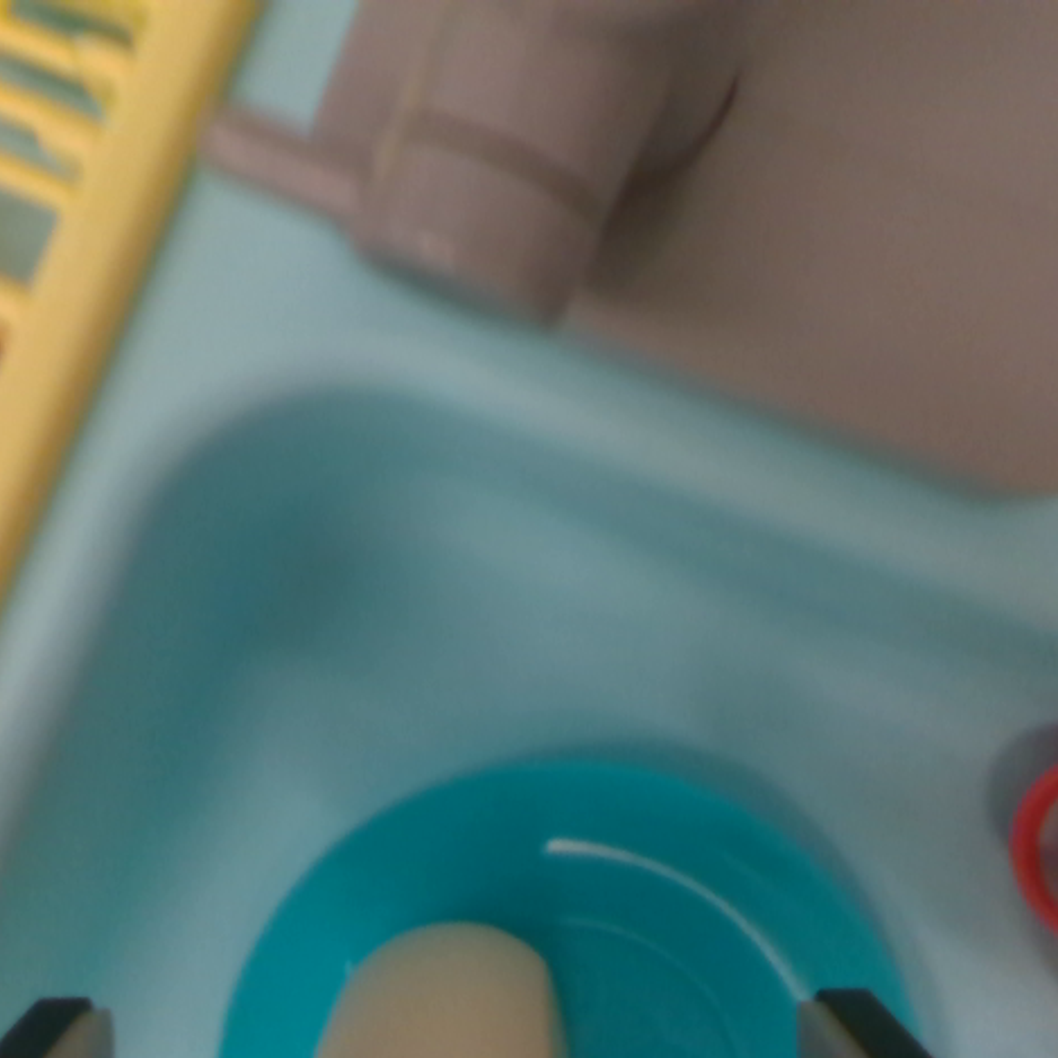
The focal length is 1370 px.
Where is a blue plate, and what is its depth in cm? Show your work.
Location: (682, 923)
Edge pixels: (271, 922), (869, 922)
Size in the image = 869 - 271 = 598 px
Real size: about 8.5 cm
Depth = focal length * real size / size in the image = 1370 * 8.5 / 598 = 19.5 cm
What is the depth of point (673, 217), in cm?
12.9
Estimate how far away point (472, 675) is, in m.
0.207
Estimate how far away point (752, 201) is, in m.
0.129
